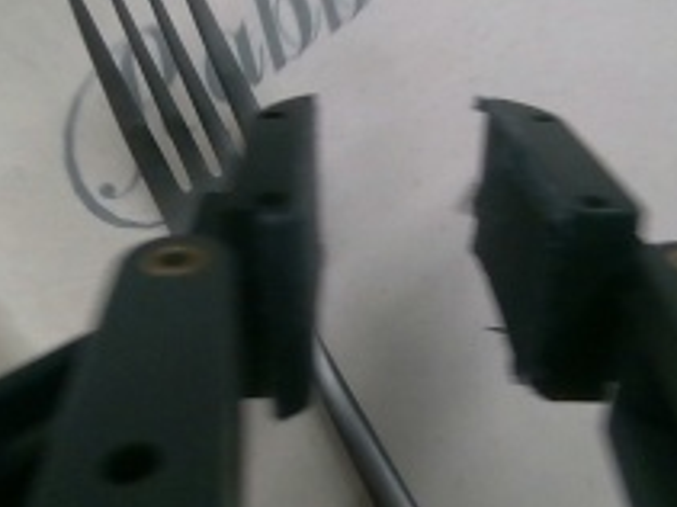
Measured from the camera, the spot at (24, 200) is 4.7 inches away.
Of the spot at (184, 94) and the spot at (556, 319), the camera is closer to the spot at (556, 319).
Between the metal fork near (181, 56) and the spot at (149, 486), the one that comes first in depth is the spot at (149, 486).
